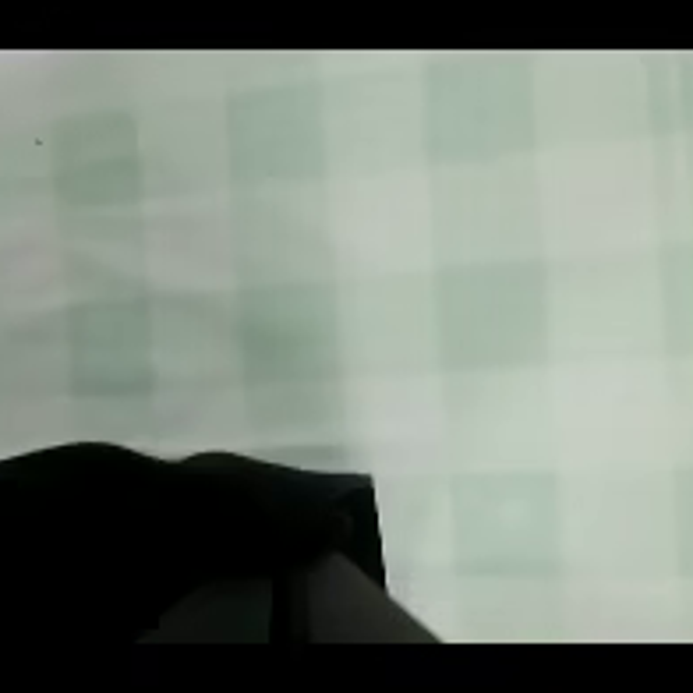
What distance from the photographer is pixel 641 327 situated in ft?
1.044

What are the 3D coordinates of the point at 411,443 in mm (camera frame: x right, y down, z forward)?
(26, 39, 329)

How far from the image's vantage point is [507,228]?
0.325 m

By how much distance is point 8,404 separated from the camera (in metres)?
0.352

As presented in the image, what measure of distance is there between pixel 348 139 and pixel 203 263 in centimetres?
7.8

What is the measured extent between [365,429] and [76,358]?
5.15 inches

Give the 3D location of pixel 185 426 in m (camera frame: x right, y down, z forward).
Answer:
(-0.069, 0.034, 0.342)

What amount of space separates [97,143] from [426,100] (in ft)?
0.458

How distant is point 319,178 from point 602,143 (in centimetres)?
10.8

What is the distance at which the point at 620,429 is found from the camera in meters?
0.319

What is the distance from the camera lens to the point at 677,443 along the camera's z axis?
31.6 cm

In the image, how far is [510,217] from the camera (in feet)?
1.065

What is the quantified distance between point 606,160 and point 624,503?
130 millimetres

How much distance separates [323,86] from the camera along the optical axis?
33.5 centimetres

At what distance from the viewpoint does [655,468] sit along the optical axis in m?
0.317

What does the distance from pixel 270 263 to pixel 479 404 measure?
10.2 cm

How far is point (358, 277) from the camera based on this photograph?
1.089 feet

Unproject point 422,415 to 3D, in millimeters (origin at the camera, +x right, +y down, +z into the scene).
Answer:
(30, 28, 328)
